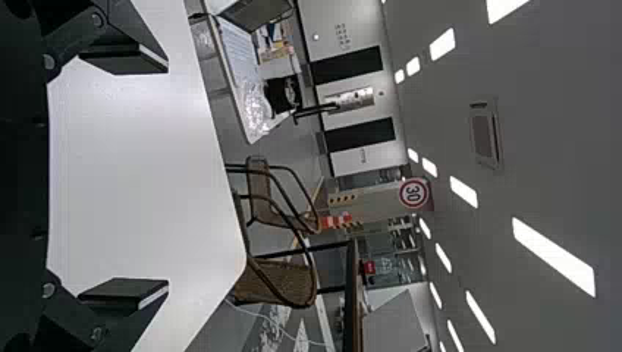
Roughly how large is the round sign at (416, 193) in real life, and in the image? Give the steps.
Real size ≈ 44.8 cm
Endpoints: (399, 193), (429, 193)
Apparent size = 429 − 399 = 30 px
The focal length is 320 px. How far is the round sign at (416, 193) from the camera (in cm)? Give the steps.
Depth = focal length × real size ÷ apparent size = 320 × 44.8 ÷ 30 = 477.9 cm
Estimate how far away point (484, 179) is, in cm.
437.0
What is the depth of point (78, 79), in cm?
35.3
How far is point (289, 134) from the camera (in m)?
6.182
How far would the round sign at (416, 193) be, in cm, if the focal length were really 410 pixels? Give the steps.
Depth = focal length × real size ÷ apparent size = 410 × 44.8 ÷ 30 = 612.3 cm
